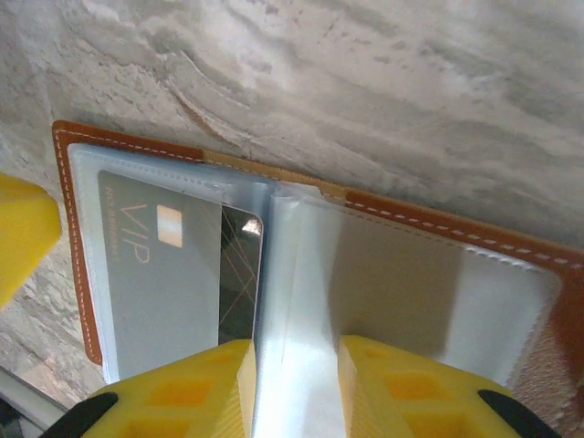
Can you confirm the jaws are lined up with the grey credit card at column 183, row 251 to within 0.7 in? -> No.
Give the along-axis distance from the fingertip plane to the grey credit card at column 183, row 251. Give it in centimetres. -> 2.0 cm.
